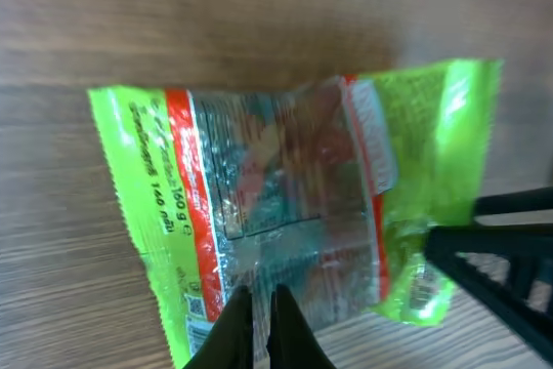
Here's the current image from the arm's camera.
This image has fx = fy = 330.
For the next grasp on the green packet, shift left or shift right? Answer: right
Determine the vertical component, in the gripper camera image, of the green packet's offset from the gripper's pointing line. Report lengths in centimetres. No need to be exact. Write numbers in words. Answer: one centimetre up
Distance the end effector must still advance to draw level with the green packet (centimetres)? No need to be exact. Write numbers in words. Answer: five centimetres
